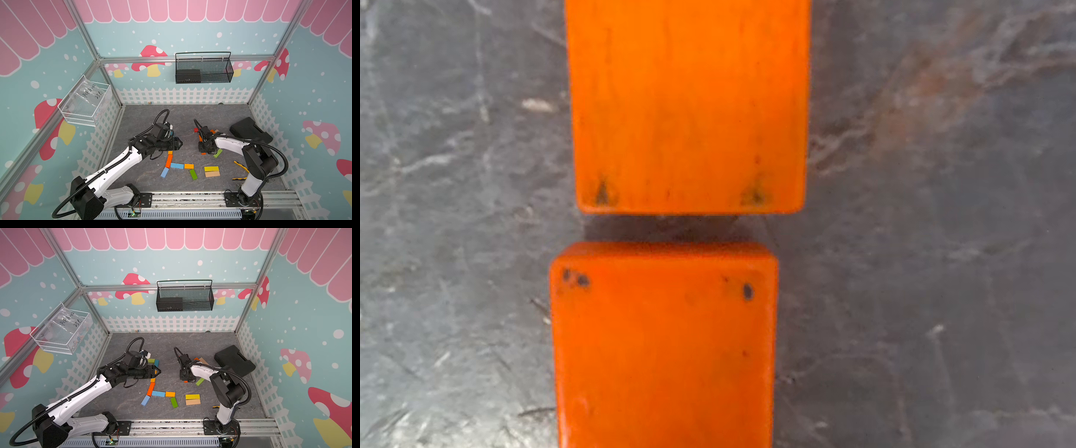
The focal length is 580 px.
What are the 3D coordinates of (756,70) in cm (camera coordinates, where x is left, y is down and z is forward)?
(-0.4, -1.6, 7.2)

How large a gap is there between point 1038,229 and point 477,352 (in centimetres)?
8.8

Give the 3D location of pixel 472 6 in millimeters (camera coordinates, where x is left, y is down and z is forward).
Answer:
(37, -29, 87)

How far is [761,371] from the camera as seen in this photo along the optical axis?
0.076 m

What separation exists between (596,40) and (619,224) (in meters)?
0.027

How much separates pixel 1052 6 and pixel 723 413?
67mm

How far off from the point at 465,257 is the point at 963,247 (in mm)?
77

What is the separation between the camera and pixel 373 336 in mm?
93

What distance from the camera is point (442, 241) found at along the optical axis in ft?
0.297

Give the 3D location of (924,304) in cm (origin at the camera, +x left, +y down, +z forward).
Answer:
(-3.1, 1.2, 9.0)

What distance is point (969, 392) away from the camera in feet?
0.300

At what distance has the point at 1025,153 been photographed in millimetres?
88

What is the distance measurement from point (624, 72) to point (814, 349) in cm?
4.8

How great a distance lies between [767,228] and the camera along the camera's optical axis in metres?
0.089

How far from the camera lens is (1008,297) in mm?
90

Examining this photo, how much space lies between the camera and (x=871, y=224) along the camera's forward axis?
8.9 centimetres

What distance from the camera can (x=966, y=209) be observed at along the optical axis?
8.9 centimetres
